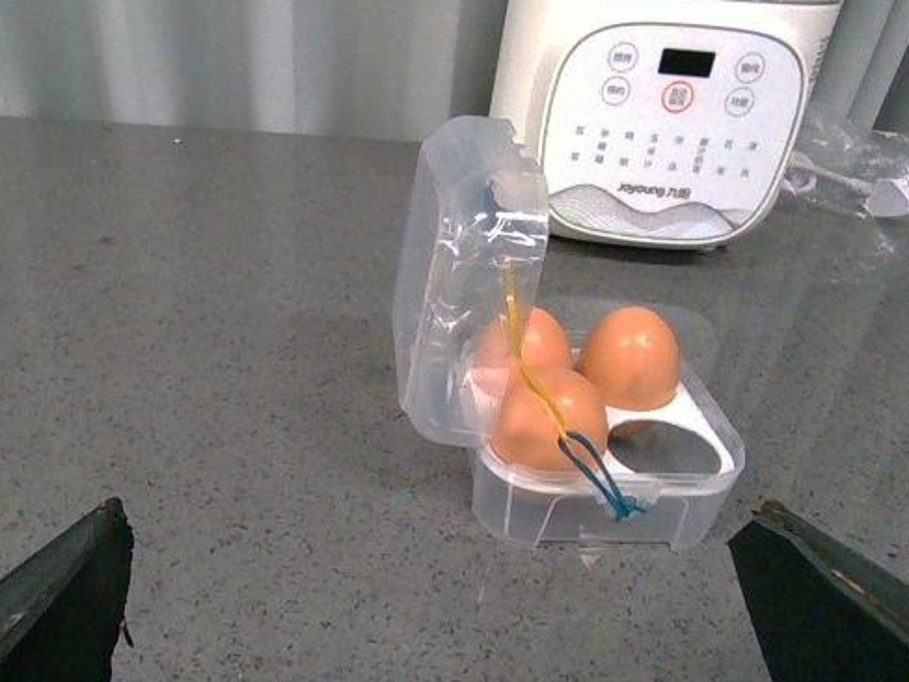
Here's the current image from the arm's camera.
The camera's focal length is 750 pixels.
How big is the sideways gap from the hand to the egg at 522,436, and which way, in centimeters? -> Right 4.6 cm.
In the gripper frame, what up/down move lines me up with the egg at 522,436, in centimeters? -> Down 8.1 cm.
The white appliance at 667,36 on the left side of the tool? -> No.
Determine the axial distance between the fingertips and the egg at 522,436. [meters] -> 0.138 m.
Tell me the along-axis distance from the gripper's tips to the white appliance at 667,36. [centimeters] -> 39.7 cm.
